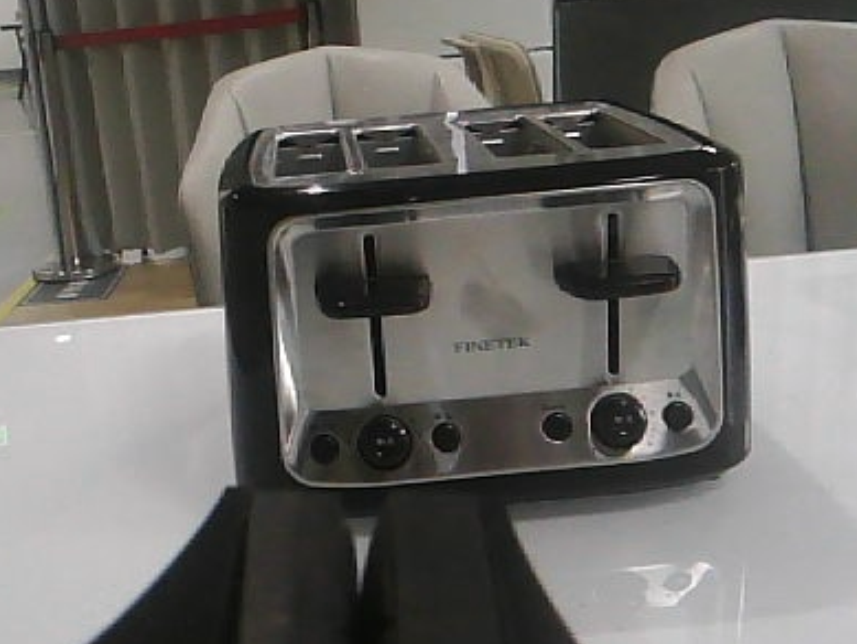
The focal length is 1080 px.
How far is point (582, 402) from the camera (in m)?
0.528
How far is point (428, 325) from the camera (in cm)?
51.5
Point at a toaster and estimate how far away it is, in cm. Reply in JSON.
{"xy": [487, 294], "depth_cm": 51.3}
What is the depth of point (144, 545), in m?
0.546
